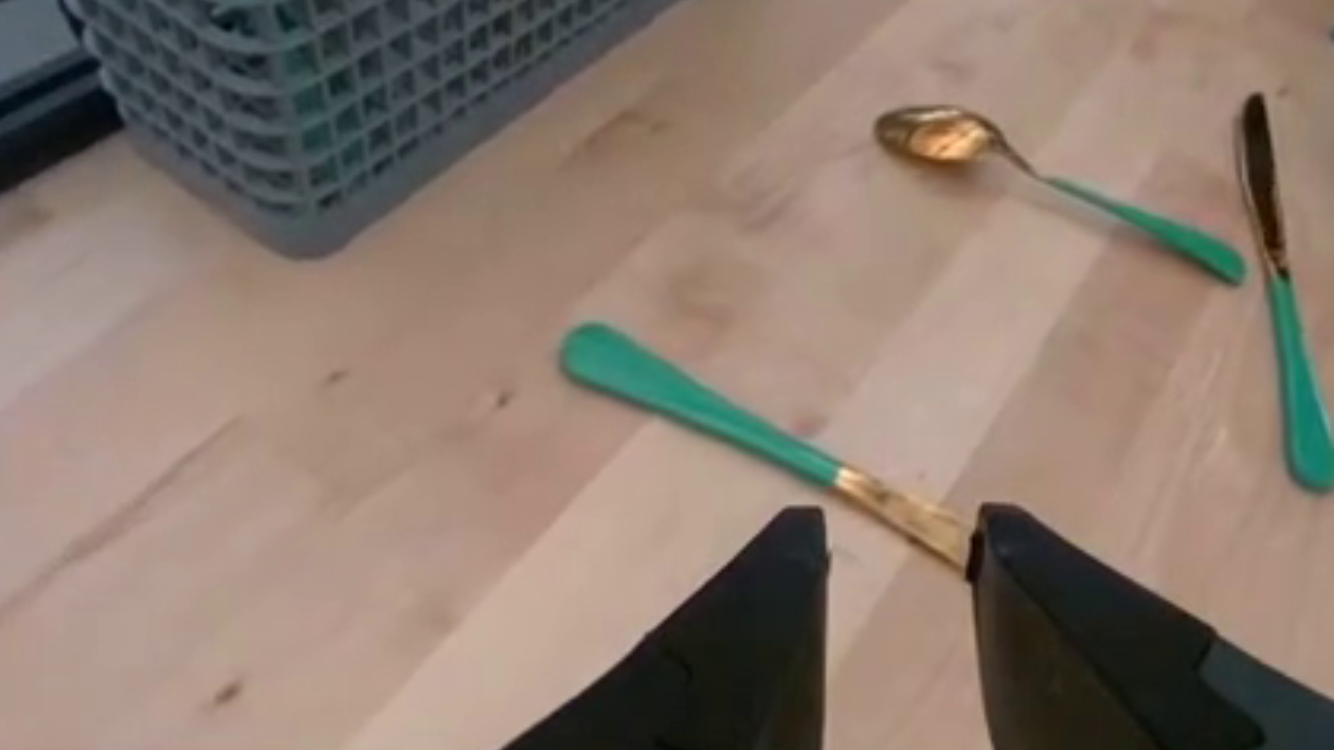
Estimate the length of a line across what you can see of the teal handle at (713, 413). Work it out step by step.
True size ≈ 9.8 cm
Opposite edges: (567, 340), (837, 475)
Size in pixels = √((837 − 567)² + (475 − 340)²) = 302 px
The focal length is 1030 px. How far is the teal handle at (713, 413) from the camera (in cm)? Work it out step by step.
Distance = focal length × true size / size in pixels = 1030 × 9.8 / 302 = 33.4 cm
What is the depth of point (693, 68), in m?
0.427
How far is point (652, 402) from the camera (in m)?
0.330
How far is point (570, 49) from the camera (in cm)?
39.1
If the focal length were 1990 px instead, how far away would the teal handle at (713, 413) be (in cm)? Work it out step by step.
Distance = focal length × true size / size in pixels = 1990 × 9.8 / 302 = 64.6 cm
